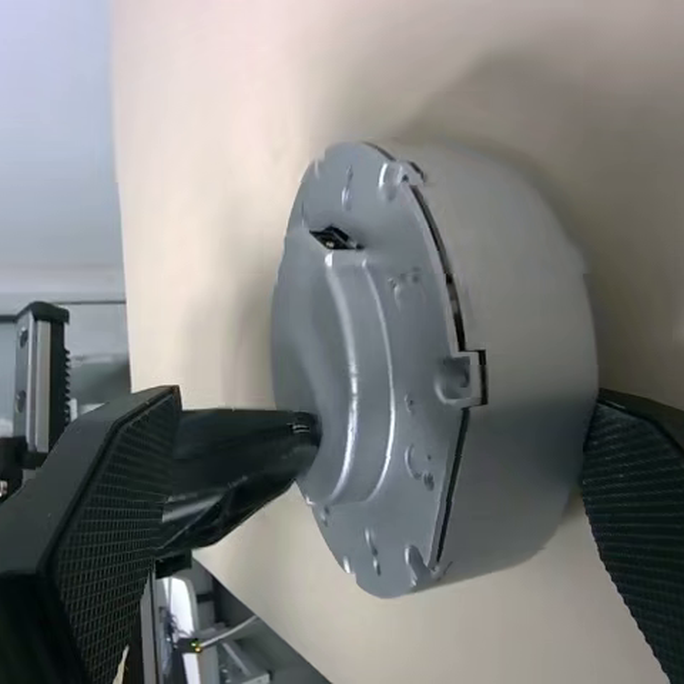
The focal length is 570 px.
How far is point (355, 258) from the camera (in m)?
0.10
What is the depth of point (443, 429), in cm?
8.2
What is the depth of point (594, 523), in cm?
8.3
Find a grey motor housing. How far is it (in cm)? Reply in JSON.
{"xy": [433, 331], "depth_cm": 7.9}
